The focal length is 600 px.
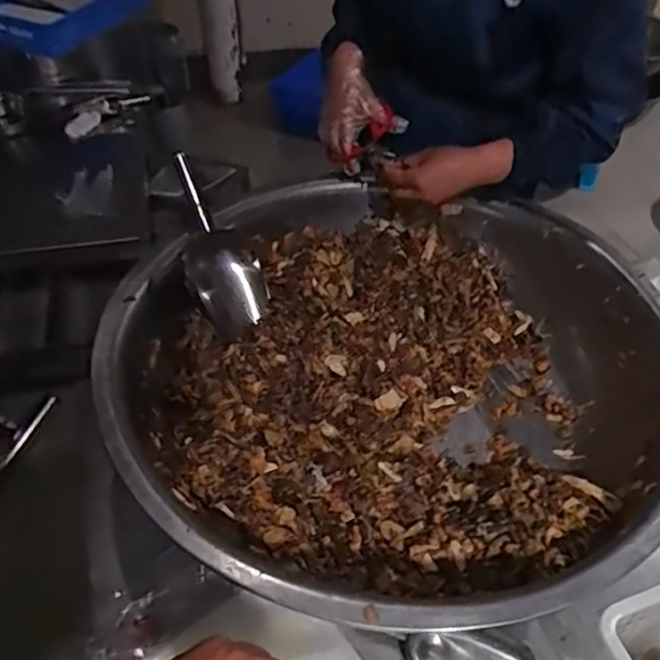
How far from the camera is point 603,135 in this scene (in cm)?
86.2

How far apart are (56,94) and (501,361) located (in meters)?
2.156

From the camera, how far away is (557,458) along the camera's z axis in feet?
2.744

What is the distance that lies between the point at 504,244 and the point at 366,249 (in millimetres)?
241

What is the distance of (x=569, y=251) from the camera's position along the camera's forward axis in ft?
3.120

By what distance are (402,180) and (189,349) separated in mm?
390

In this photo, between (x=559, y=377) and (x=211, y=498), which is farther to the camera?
(x=559, y=377)

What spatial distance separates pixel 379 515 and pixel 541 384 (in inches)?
14.21

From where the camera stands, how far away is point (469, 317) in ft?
3.288

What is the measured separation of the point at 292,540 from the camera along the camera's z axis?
28.48 inches

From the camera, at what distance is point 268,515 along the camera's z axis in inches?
28.98

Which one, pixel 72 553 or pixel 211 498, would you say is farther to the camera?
pixel 72 553

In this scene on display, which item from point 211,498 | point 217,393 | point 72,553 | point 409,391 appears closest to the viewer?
point 211,498

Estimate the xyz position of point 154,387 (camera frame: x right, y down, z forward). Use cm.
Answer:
(-22.6, 7.6, 79.6)

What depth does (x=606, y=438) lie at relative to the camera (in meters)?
0.813

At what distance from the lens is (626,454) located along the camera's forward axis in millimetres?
750

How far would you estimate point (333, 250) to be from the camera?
101.2cm

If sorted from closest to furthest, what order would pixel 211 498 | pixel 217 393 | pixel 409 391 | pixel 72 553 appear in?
pixel 211 498 < pixel 217 393 < pixel 409 391 < pixel 72 553

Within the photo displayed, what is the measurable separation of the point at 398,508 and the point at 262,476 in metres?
0.182

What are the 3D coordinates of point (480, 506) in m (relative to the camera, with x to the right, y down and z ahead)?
(0.178, 0.209, 0.687)

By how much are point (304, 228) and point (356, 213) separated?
0.094 m

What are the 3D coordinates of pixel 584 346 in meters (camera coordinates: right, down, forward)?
(0.401, 0.026, 0.920)
